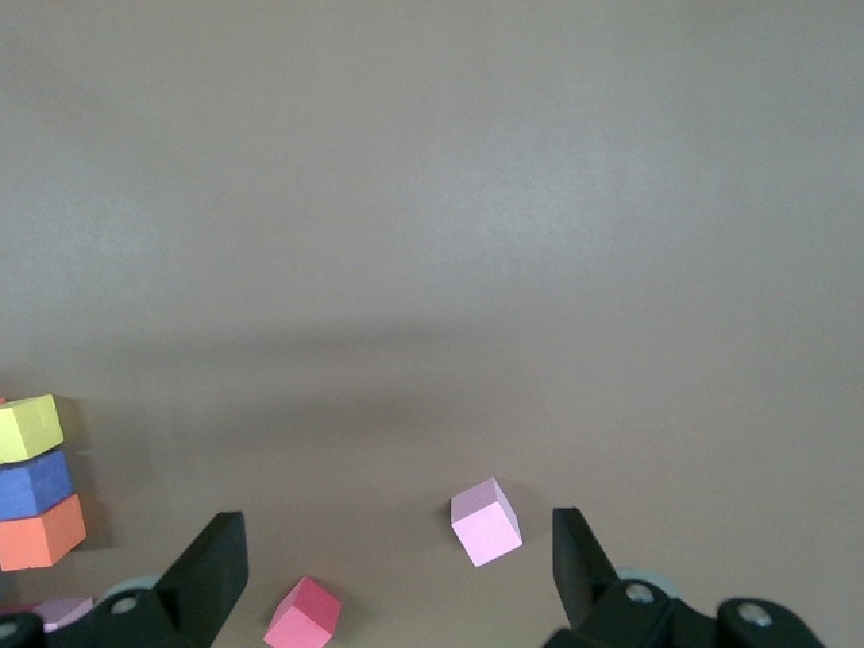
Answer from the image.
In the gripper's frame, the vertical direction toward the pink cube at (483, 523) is down.
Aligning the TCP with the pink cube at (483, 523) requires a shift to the right.
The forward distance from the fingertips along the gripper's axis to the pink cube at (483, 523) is 39.3cm.
